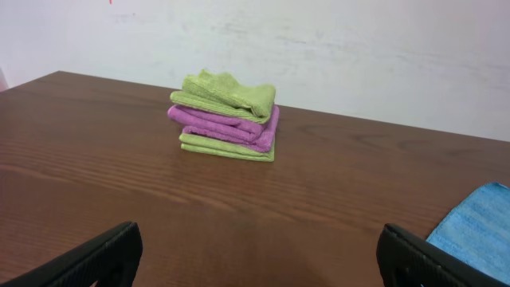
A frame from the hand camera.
Q1. Say someone nudges the blue cloth located at (470, 235) straight away from the middle of the picture. Would it slide left or right?
a) left b) right
A1. b

Q2. Which way should a virtual pan shift the view, left or right, so that the blue cloth located at (470, 235) drifts toward the centre?
a) right b) left
A2. a

